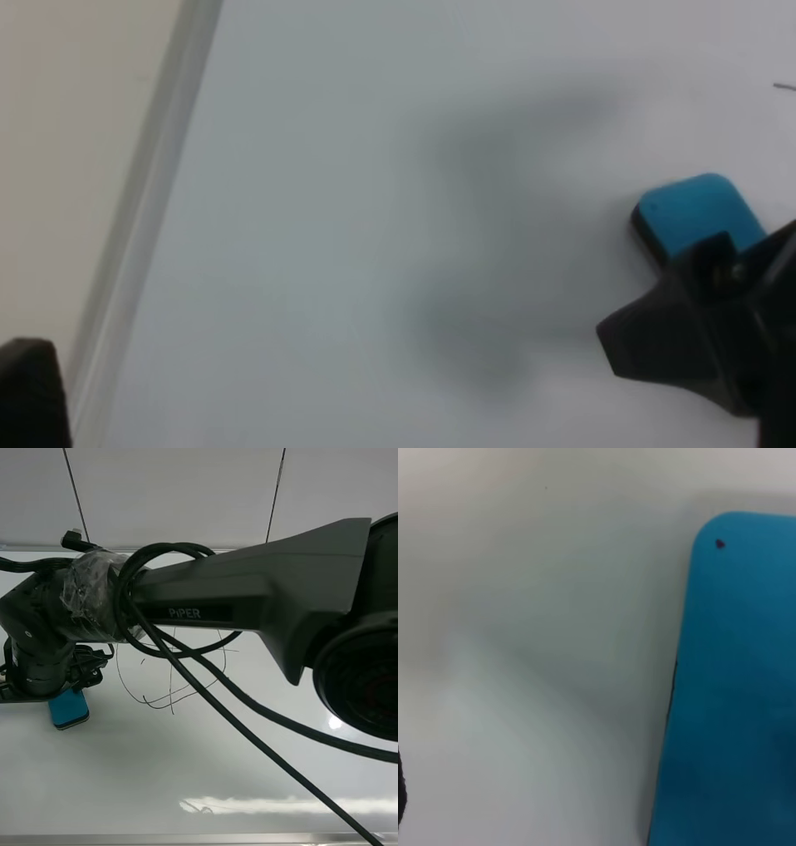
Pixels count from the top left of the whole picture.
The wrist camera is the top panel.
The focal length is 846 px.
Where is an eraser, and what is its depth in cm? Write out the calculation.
Pixel: (697, 217)
Edge pixels: (639, 235), (746, 205)
Size in the image = √((746 - 639)² + (235 - 205)²) = 111 px
Real size ≈ 4.6 cm
Distance = focal length · real size / size in the image = 846 · 4.6 / 111 = 35.1 cm
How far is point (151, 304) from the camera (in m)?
0.35
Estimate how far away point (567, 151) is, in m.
0.41
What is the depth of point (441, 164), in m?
0.40
